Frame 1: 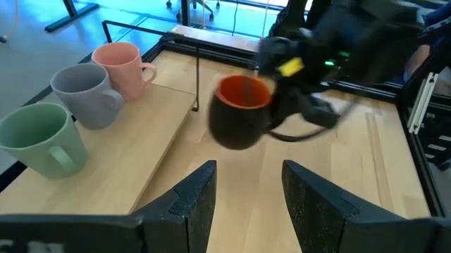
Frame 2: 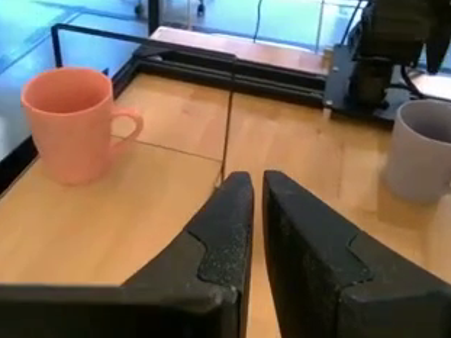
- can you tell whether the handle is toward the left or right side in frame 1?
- Left
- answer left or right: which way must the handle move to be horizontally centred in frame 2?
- Right
